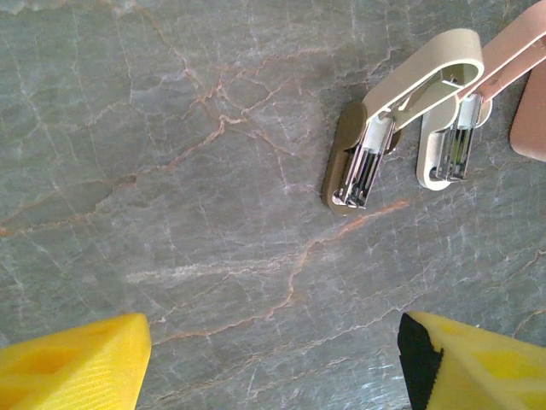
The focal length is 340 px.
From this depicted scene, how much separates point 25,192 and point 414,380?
0.180 metres

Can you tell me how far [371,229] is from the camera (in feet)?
0.745

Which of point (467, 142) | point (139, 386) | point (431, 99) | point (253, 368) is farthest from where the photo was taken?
point (253, 368)

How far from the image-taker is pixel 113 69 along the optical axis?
0.157 metres

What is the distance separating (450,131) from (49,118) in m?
0.218

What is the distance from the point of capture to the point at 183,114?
17.2cm

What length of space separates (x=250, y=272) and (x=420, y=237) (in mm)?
127

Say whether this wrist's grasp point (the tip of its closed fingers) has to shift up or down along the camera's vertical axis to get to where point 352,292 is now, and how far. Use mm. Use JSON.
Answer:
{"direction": "down", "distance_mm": 27}

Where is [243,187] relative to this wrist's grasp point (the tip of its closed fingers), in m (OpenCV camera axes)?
(-0.016, -0.045, 0.099)

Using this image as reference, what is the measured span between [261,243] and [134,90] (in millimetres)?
109

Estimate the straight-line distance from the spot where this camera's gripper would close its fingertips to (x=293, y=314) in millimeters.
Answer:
142

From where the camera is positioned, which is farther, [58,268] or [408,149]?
[408,149]

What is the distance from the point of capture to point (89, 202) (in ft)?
0.559

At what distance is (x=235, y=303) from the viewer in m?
0.213

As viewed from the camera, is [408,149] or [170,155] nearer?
[170,155]

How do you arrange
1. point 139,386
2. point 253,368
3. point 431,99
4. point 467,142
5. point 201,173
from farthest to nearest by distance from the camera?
1. point 253,368
2. point 467,142
3. point 201,173
4. point 431,99
5. point 139,386

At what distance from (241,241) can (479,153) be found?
7.06 inches

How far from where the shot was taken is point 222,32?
16.6cm

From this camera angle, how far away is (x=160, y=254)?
0.621ft

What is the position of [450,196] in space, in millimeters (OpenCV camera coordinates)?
(130, -7, 239)

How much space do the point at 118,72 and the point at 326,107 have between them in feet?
0.362

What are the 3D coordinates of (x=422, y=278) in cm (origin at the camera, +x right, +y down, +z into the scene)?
(11.7, 5.5, 25.4)

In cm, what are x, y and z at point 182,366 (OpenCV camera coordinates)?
(-5.6, 10.4, 21.5)

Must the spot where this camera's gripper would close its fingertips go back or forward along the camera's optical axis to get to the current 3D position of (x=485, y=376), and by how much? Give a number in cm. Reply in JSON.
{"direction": "back", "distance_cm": 3.4}

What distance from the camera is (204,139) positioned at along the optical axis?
178mm

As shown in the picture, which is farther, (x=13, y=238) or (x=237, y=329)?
(x=237, y=329)

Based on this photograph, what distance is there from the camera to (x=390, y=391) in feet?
0.925
